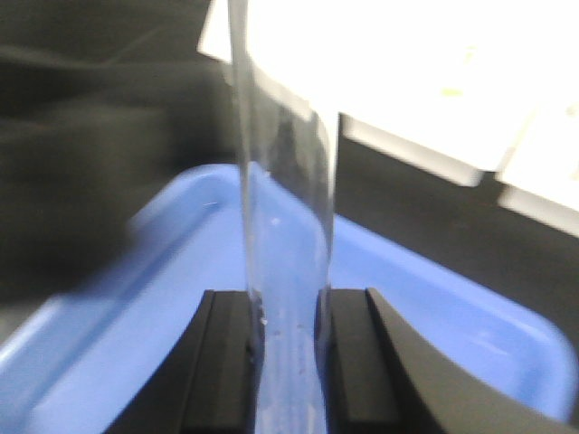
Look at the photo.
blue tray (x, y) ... (435, 316)
